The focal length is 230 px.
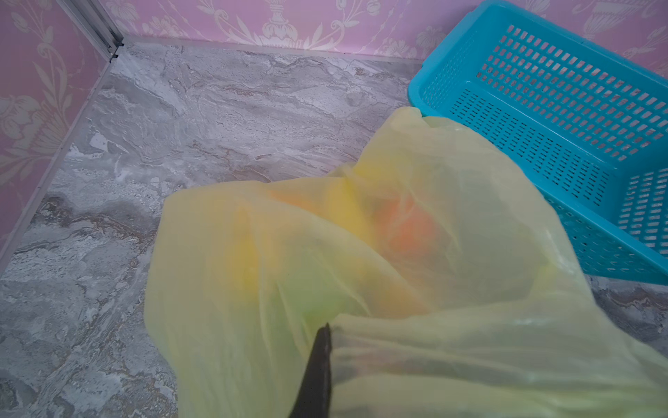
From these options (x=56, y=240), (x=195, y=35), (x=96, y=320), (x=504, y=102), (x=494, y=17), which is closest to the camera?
(x=96, y=320)

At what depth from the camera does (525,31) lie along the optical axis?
13.53 inches

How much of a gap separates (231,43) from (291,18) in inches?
5.19

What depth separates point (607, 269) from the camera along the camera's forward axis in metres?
0.267

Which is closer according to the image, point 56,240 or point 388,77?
point 56,240

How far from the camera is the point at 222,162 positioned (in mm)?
338

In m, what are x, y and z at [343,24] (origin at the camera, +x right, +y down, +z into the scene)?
(0.022, -0.301, 0.417)

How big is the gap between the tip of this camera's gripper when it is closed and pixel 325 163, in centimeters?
27.6

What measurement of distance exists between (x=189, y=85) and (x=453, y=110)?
1.453 feet

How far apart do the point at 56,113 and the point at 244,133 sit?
31.5 centimetres

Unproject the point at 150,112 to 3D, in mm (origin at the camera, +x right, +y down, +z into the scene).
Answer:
(-281, -134, 363)

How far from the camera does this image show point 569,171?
366 millimetres

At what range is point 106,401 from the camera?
23.1 cm

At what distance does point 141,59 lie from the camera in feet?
1.322

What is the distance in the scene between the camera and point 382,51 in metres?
0.455

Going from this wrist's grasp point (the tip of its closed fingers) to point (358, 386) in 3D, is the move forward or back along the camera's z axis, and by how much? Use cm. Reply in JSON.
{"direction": "back", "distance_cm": 2.7}

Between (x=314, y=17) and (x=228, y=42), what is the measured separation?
0.176 m

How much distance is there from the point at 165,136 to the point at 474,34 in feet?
1.578

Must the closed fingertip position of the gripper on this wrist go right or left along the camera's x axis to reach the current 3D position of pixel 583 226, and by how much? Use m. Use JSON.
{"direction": "right", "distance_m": 0.260}

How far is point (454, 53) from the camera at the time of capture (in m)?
0.316

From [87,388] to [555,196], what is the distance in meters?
0.493

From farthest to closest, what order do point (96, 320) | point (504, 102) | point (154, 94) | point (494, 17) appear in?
point (504, 102), point (154, 94), point (494, 17), point (96, 320)

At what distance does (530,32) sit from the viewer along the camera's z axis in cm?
34.1

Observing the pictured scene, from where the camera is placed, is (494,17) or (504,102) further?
(504,102)

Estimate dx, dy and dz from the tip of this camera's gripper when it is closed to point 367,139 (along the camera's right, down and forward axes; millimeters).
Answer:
(57, -147, 275)

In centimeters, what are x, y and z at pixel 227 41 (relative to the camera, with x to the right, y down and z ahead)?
(-20.2, -29.6, 45.5)
